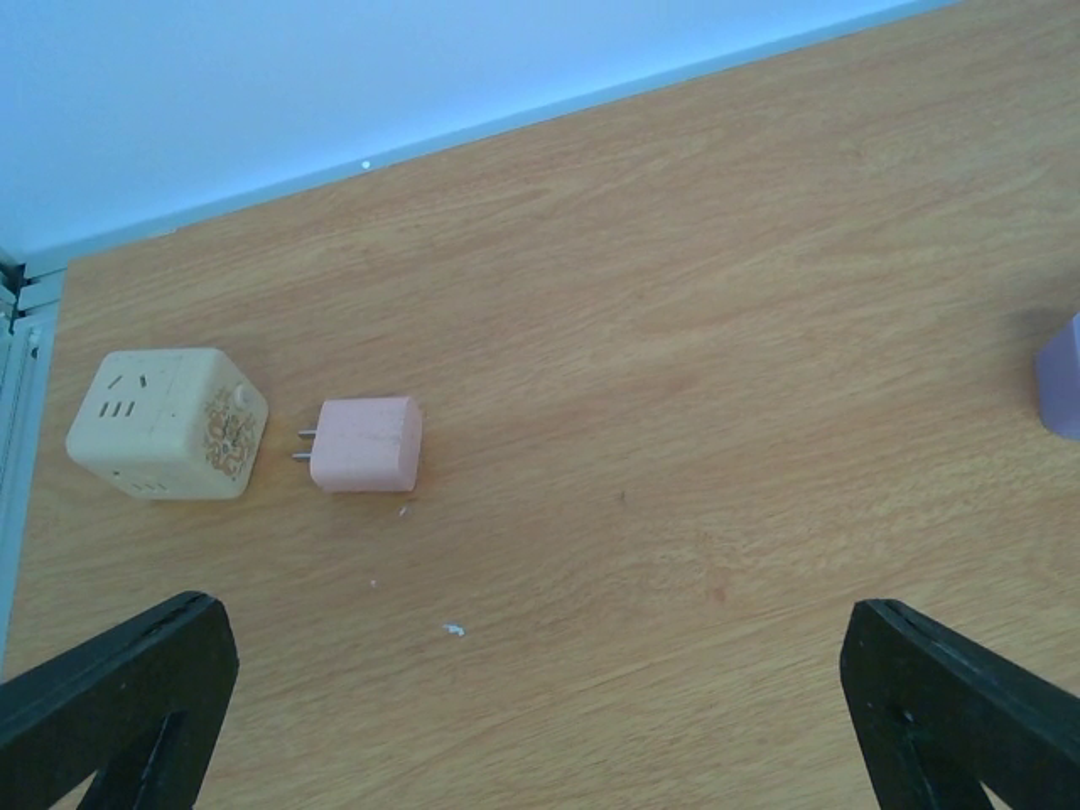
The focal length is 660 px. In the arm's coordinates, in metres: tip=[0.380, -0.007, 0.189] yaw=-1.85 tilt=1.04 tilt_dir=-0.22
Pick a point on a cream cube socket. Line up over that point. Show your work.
Cream cube socket: pixel (166, 424)
Going straight down, the gripper lands at: (593, 755)
Offset right in the picture: about -0.172 m
Offset up in the picture: about 0.118 m
Picture right, in the arm's axes = (cos(yaw), sin(yaw)) = (cos(-1.85), sin(-1.85)) = (-0.276, -0.961)
Picture up, in the arm's axes = (-sin(yaw), cos(yaw)) = (0.961, -0.276)
Move = offset right * picture right + offset up * picture up = -0.172 * (-0.276, -0.961) + 0.118 * (0.961, -0.276) = (0.161, 0.133) m
New position = tip + move = (0.380, -0.007) + (0.161, 0.133) = (0.541, 0.126) m
Distance to move = sqrt(0.161^2 + 0.133^2) = 0.209 m
Lined up to begin with (within 0.02 m)? 0.209 >= 0.02, so no
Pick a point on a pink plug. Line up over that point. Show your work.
Pink plug: pixel (367, 446)
Going straight down, the gripper lands at: (593, 755)
Offset right in the picture: about -0.095 m
Offset up in the picture: about 0.120 m
Picture right, in the arm's axes = (cos(yaw), sin(yaw)) = (cos(-1.85), sin(-1.85)) = (-0.276, -0.961)
Picture up, in the arm's axes = (-sin(yaw), cos(yaw)) = (0.961, -0.276)
Move = offset right * picture right + offset up * picture up = -0.095 * (-0.276, -0.961) + 0.120 * (0.961, -0.276) = (0.142, 0.058) m
New position = tip + move = (0.380, -0.007) + (0.142, 0.058) = (0.522, 0.051) m
Distance to move = sqrt(0.142^2 + 0.058^2) = 0.153 m
Lined up to begin with (within 0.02 m)? 0.153 >= 0.02, so no
